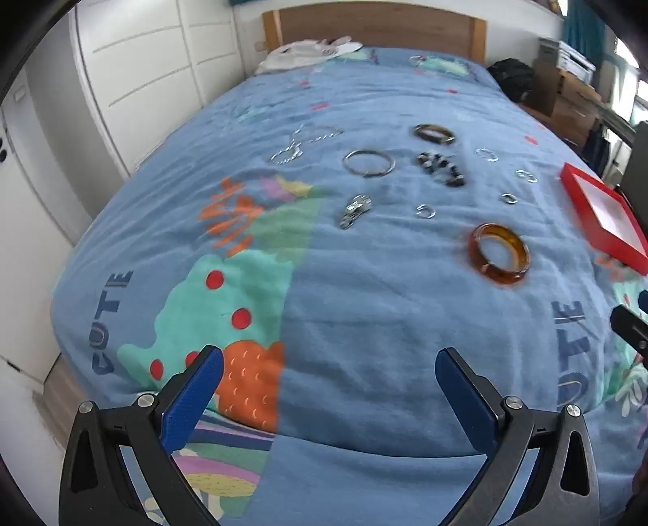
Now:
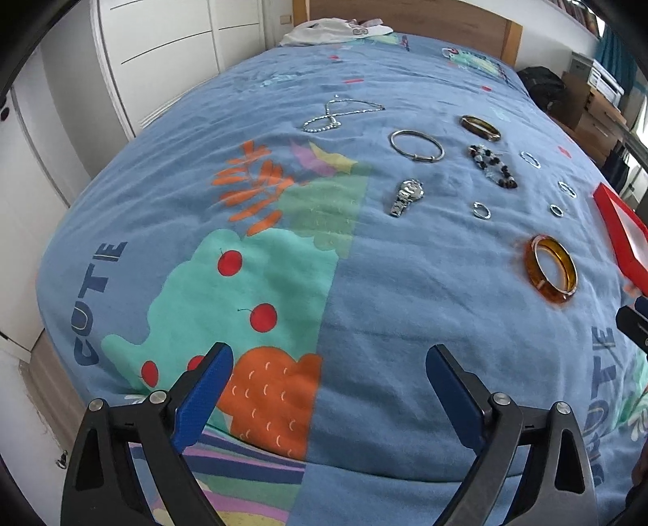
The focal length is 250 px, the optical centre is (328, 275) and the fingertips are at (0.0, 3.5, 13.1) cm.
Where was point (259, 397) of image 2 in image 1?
[239, 379]
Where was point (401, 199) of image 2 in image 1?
[348, 213]
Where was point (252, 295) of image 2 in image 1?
[232, 303]
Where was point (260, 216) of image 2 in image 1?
[236, 241]
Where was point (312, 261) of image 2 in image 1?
[273, 272]
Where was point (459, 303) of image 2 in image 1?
[396, 293]
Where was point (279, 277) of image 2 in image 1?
[252, 287]
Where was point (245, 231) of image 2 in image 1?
[225, 254]
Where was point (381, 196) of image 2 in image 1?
[332, 212]
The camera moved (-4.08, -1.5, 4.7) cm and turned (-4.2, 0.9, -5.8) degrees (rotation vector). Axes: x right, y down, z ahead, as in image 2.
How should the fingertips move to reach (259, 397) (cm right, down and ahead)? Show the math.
Same point in image 1: (239, 379)
Lens distortion: large, but it mostly cancels out here
With the camera's turn undone = (239, 379) rotated by (4.2, -0.9, 5.8) degrees = (228, 349)
Disparity in y = 349 - 397 = -48 px
Pixels from centre = 349 - 275 = 74 px
Depth = (focal length · move down - pixels from centre · move ahead) / disparity = (250 · (-1.5) - 74 · 4.7) / (-48) = (-375 - 347.8) / (-48) = -722.8 / (-48) = 15.1 cm
Right of the camera ≈ -4.7 cm
Down from the camera ≈ 8.3 cm
From the fingertips = (right, down, depth) - fingertips = (-4.7, 8.3, 15.1) - (0.0, 3.5, 13.1) = (-4.7, 4.8, 2.0) cm
Between the fingers? no
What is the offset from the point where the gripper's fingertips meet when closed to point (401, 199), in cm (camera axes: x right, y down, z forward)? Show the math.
Same point in image 1: (348, 213)
Lens distortion: too large to triangulate
Estimated depth ≈ 21.7 cm
Right of the camera ≈ 6.7 cm
Down from the camera ≈ -7.1 cm
From the fingertips = (right, down, depth) - fingertips = (6.7, -7.1, 21.7) - (0.0, 3.5, 13.1) = (6.7, -10.6, 8.6) cm
Between the fingers? no
